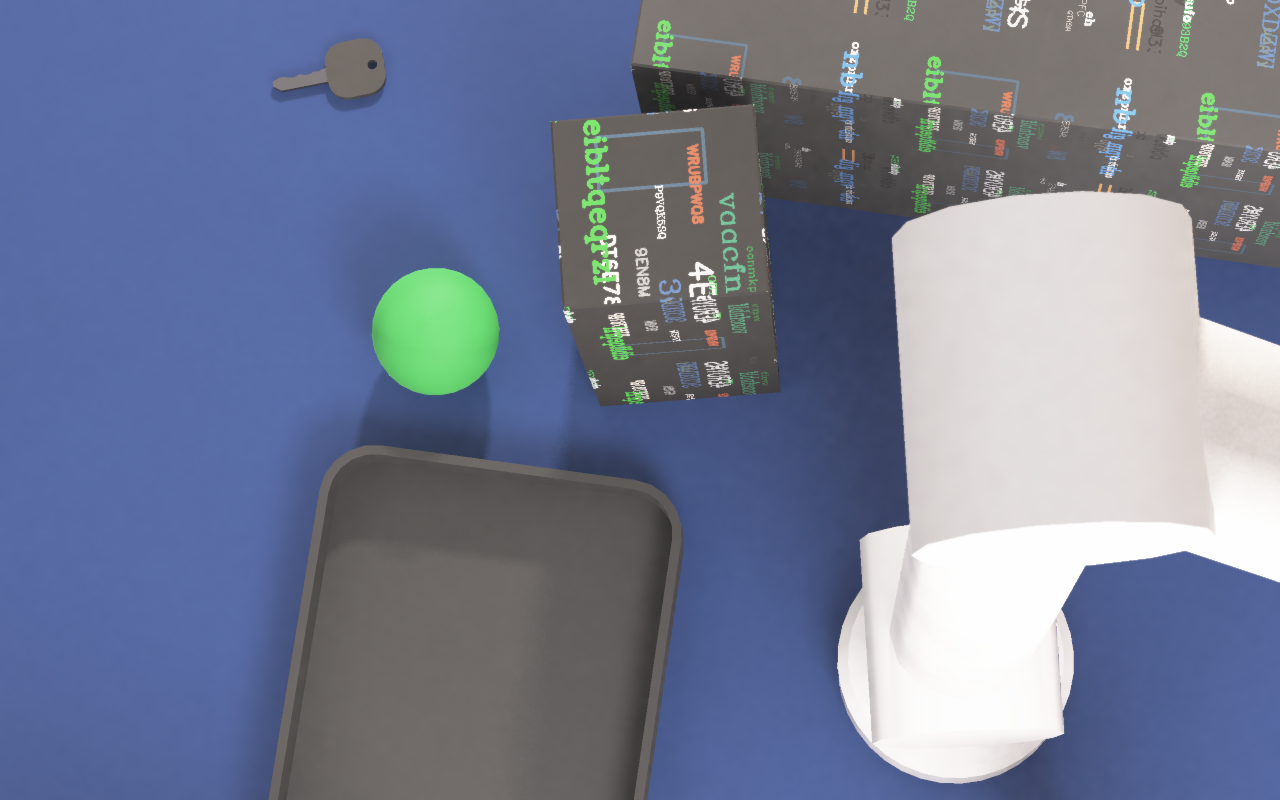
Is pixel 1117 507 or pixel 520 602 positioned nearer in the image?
pixel 1117 507

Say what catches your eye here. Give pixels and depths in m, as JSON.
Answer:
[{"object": "box", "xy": [666, 254], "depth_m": 1.233}, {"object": "ball", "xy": [435, 331], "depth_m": 1.373}]

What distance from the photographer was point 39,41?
145.6 cm

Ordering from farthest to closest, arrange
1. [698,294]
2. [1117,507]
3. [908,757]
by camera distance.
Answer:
[908,757], [698,294], [1117,507]

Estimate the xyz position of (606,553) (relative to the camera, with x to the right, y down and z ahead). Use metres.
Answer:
(-0.013, 0.060, 1.400)

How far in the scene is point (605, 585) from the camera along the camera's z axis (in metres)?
1.40

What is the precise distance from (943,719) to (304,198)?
14.37 inches

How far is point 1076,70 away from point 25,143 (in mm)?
449

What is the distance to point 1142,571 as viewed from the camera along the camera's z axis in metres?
1.39

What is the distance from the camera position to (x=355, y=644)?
139.9 centimetres

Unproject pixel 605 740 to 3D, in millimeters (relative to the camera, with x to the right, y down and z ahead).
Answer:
(-13, 133, 1387)

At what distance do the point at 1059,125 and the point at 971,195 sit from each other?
0.12 meters

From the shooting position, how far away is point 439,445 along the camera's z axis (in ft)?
4.64

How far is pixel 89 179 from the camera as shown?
1.44 metres

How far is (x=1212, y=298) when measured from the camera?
140.7 cm

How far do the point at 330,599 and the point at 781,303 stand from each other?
214mm

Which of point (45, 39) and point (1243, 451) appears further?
point (45, 39)

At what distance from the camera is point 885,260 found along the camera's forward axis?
141.8 cm
